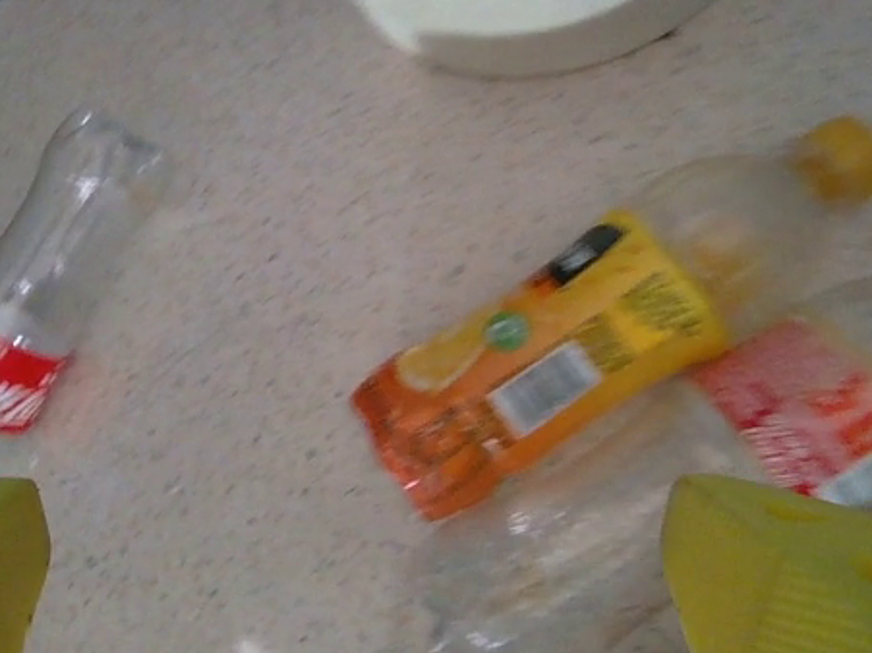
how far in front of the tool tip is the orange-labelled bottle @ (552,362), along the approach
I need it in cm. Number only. 14.2
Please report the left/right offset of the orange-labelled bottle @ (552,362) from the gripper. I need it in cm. right by 6.9
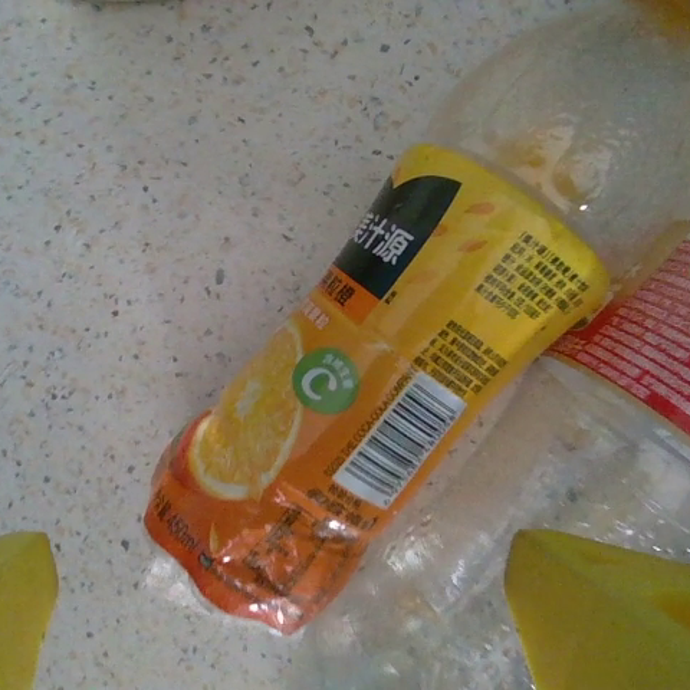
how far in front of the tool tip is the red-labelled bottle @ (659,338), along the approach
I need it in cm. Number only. 4.5
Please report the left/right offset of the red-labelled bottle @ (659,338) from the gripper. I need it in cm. right by 8.5
